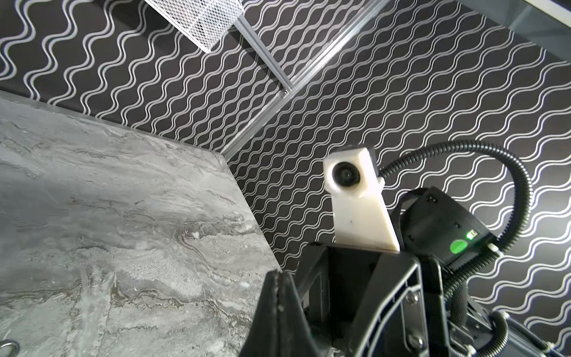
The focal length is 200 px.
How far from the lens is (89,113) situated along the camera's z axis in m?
0.490

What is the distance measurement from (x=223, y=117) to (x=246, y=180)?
0.272m

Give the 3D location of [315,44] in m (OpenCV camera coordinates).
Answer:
(0.128, -0.416, 0.726)

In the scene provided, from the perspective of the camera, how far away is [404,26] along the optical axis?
0.658 metres

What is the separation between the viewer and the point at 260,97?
2.576ft

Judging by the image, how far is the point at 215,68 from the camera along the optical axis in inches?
23.43

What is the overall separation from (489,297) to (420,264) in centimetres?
61.6

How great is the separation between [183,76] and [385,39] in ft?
2.188

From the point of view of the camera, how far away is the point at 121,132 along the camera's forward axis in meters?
0.510

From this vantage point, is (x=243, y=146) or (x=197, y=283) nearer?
(x=197, y=283)

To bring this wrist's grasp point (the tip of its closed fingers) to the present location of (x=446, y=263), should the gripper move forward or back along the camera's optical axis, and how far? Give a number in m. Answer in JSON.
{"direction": "forward", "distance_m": 0.084}

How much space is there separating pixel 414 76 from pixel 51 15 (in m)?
0.864

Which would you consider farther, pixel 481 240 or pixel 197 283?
pixel 197 283

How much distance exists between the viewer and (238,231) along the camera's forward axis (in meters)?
0.640

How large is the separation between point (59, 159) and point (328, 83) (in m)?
0.764

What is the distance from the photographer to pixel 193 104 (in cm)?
64.3

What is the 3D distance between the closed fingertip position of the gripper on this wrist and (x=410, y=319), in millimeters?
87

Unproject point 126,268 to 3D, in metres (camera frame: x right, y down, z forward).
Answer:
(-0.263, 0.162, 0.342)

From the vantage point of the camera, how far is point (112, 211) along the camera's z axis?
379 mm

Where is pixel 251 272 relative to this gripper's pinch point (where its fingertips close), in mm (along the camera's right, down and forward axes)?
(-84, 231, 478)

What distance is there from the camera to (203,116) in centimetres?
70.1

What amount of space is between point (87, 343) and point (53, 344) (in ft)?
0.108

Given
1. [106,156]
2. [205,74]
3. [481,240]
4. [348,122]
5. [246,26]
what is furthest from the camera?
[348,122]

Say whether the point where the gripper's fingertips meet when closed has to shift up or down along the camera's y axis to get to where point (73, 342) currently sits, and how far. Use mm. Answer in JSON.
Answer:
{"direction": "down", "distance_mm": 154}

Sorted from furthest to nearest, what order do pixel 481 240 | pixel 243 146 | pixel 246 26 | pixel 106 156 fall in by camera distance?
pixel 243 146 > pixel 246 26 > pixel 106 156 > pixel 481 240

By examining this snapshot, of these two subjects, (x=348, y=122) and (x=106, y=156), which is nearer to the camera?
(x=106, y=156)

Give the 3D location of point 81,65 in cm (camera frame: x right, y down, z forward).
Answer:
(-41.7, -19.8, 41.6)
